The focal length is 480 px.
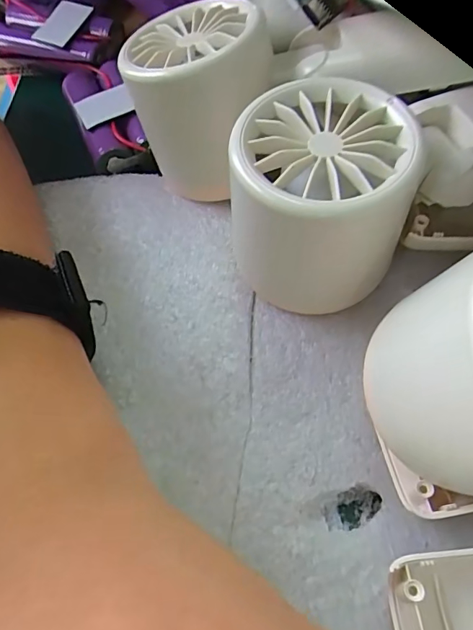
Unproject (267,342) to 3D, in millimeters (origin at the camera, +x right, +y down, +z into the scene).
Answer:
(11, 9, 163)

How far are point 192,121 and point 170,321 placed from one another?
7.6 centimetres

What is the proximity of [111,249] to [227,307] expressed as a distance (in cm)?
5.5

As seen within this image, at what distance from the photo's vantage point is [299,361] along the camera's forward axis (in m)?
0.160

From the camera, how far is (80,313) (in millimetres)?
135

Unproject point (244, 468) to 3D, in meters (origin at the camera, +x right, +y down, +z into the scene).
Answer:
(0.002, 0.047, 0.145)

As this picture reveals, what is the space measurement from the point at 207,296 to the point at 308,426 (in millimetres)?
58

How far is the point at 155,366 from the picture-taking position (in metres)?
0.163

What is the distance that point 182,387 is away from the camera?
0.520 feet

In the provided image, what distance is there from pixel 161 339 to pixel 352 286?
68mm

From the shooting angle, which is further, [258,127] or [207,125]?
[207,125]

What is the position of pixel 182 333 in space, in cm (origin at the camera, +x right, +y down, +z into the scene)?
(-1.9, 0.6, 16.8)

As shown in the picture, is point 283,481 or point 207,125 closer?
point 283,481

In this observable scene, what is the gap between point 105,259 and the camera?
7.33 inches

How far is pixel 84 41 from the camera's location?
24.6 centimetres

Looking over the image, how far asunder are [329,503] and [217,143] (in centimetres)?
14.1

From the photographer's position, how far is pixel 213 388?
157 millimetres

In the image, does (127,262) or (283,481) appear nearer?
(283,481)

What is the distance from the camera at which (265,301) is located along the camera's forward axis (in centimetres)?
17.0

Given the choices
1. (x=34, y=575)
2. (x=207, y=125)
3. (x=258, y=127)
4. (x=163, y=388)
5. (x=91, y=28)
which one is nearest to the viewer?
(x=34, y=575)

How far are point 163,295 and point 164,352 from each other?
0.077 feet

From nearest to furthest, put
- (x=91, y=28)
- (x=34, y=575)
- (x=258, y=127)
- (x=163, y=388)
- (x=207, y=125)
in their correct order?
(x=34, y=575)
(x=258, y=127)
(x=163, y=388)
(x=207, y=125)
(x=91, y=28)

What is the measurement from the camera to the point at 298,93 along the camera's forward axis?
143mm
